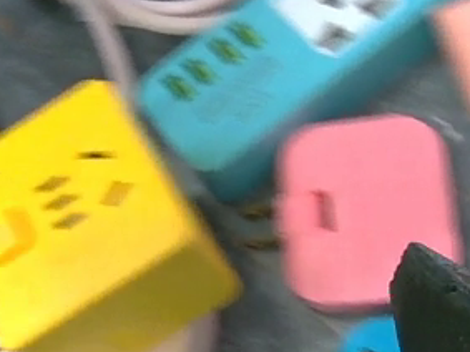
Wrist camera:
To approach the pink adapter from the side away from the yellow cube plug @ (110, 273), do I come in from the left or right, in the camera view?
Right.
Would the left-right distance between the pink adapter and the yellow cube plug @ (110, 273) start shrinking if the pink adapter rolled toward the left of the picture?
Yes.
